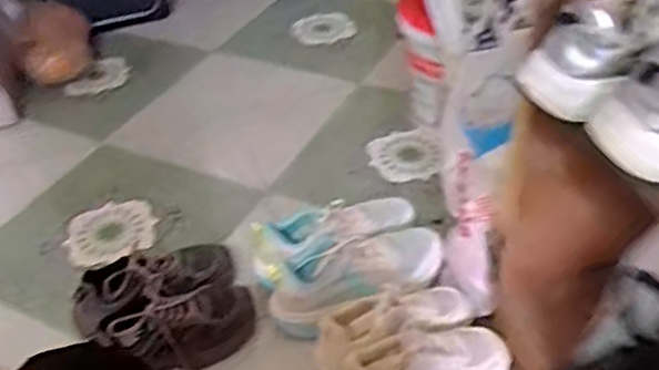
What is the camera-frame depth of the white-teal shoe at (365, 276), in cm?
109.0
